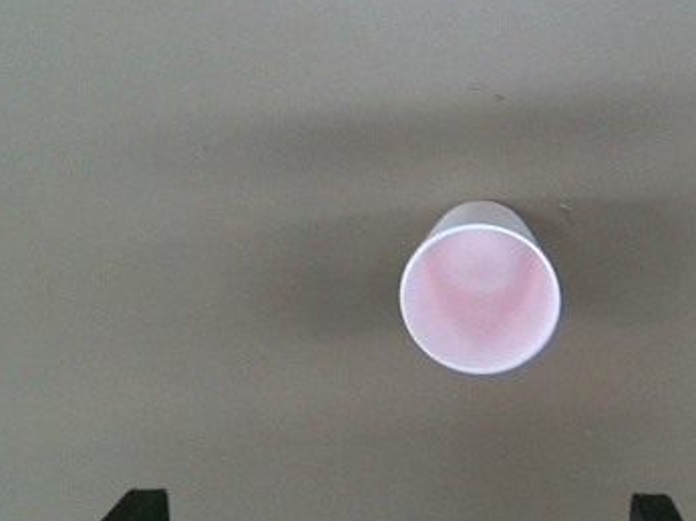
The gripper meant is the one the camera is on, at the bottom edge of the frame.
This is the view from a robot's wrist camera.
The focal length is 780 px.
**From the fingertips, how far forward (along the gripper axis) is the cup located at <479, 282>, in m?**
About 0.285 meters

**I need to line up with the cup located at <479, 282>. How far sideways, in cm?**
2.5 centimeters right

